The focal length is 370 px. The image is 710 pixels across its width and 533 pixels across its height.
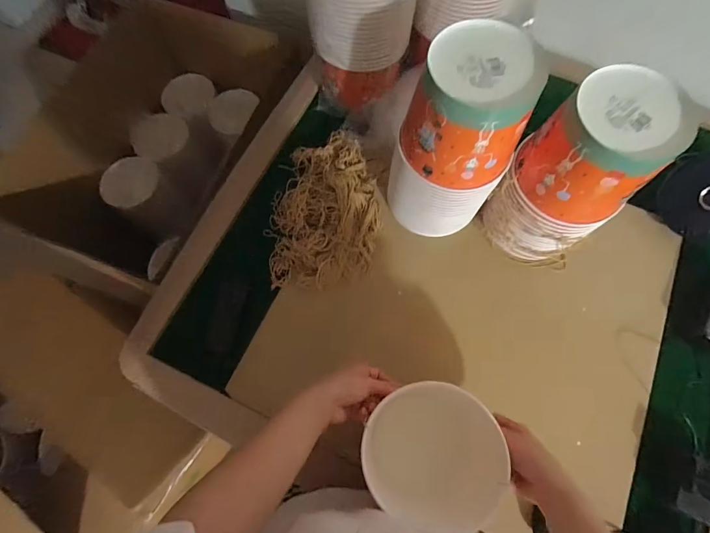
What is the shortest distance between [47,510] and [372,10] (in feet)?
3.758

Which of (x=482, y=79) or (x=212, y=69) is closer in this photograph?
(x=482, y=79)

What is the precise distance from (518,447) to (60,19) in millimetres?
2457

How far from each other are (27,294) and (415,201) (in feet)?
2.789

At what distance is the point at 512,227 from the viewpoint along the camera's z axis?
0.577m

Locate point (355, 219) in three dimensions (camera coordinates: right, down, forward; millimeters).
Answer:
(2, -79, 617)

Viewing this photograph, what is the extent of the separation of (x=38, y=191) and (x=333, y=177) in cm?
71.4

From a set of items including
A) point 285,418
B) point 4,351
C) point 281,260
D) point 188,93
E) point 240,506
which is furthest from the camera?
point 188,93

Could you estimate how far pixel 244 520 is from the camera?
340 millimetres

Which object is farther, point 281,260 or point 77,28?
point 77,28

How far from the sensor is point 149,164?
999 millimetres

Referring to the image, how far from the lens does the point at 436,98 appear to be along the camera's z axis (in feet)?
1.314

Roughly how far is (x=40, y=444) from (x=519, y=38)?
1158 mm

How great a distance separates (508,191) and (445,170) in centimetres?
13.2

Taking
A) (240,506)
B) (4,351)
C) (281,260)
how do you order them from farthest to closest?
1. (4,351)
2. (281,260)
3. (240,506)

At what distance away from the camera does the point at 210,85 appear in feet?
3.619

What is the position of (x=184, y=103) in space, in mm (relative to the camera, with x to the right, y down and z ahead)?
(-503, -482, 1083)

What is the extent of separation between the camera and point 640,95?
0.421 meters

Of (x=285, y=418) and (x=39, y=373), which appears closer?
(x=285, y=418)

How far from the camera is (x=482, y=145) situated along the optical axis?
0.421m

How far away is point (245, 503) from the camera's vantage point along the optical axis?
13.48 inches

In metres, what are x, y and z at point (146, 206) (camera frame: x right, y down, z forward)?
(-0.578, -0.167, 1.018)

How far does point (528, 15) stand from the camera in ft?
1.956
